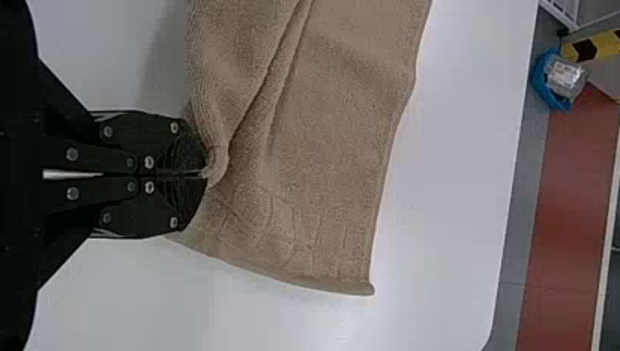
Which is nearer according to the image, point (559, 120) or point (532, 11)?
point (532, 11)

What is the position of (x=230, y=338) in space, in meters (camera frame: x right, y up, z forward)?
(-0.062, -0.128, 0.256)

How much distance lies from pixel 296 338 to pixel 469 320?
0.719 ft

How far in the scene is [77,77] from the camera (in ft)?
0.69

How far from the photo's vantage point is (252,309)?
0.865ft

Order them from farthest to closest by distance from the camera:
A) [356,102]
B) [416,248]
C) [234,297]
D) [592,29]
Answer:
1. [592,29]
2. [416,248]
3. [356,102]
4. [234,297]

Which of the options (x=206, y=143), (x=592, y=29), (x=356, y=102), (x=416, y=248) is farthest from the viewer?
(x=592, y=29)

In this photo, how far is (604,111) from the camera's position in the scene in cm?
214.4

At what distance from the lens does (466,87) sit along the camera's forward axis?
367mm

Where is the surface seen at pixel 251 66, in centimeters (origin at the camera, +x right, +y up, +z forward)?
(-4.0, 7.4, 22.2)

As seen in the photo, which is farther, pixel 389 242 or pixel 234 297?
pixel 389 242

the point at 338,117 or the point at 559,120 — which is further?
the point at 559,120

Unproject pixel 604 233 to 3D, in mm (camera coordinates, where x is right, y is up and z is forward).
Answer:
(2005, -394, 2170)

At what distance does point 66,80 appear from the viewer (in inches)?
8.19

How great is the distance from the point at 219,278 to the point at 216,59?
0.526ft

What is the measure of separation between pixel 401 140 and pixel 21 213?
29.5cm

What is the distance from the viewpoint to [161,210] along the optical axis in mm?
165

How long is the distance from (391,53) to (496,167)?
0.20 m

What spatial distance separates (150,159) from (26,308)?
77mm

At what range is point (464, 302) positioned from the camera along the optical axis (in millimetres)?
371

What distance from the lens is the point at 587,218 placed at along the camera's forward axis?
2.07 m

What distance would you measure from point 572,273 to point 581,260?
125mm

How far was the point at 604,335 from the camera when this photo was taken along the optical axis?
2.19m
